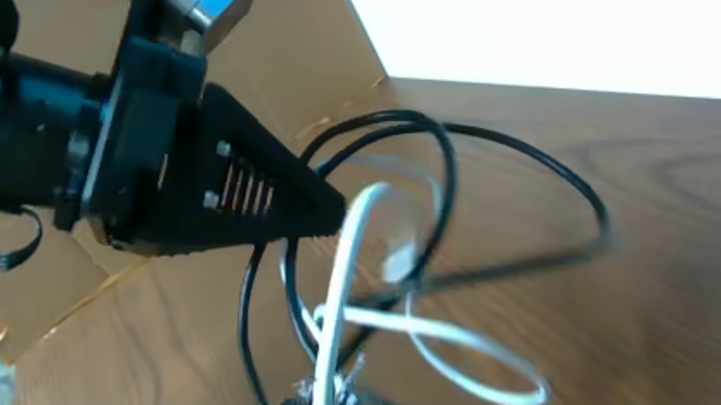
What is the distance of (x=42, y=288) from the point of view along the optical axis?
0.86 metres

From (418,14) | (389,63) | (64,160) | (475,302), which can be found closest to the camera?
(64,160)

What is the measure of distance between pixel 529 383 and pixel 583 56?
0.41 m

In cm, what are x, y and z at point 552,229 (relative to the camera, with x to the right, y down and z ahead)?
(16.7, 2.5, 51.2)

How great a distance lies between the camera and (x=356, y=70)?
101.7 centimetres

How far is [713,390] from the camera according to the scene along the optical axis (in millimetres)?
336

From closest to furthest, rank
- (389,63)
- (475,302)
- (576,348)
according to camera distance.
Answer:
(576,348)
(475,302)
(389,63)

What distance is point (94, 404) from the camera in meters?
0.63

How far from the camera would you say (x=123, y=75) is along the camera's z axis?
0.593 feet

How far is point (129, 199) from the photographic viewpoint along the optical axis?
180mm

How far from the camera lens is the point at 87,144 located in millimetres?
191

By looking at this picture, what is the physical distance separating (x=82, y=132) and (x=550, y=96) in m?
0.62

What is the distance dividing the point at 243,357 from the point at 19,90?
17.05 inches

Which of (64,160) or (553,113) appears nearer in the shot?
(64,160)

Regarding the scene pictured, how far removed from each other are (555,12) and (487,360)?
0.41m

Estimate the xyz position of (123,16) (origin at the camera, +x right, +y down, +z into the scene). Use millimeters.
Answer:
(-353, -277, 826)

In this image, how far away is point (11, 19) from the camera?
0.627ft

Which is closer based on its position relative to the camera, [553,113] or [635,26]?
[635,26]

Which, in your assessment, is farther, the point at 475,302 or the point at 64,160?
the point at 475,302

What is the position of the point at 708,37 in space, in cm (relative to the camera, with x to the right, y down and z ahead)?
(30.0, -14.3, 52.6)

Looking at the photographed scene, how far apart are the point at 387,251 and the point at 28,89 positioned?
444mm

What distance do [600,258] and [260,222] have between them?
0.33 metres

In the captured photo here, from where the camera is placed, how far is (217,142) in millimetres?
214
